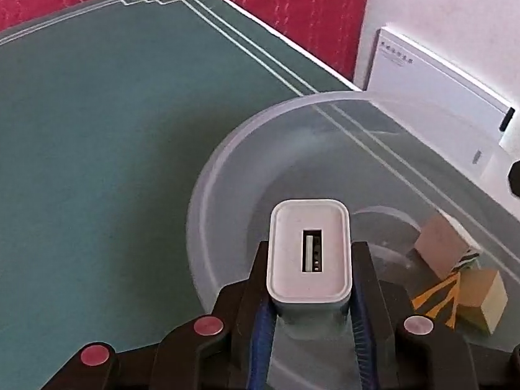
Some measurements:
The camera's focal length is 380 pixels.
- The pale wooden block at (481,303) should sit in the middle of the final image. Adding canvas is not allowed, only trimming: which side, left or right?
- left
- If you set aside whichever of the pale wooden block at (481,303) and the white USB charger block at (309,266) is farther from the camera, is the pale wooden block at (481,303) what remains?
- no
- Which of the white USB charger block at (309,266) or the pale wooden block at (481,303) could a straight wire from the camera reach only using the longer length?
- the pale wooden block
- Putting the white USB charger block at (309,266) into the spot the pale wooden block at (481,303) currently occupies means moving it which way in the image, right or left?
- right
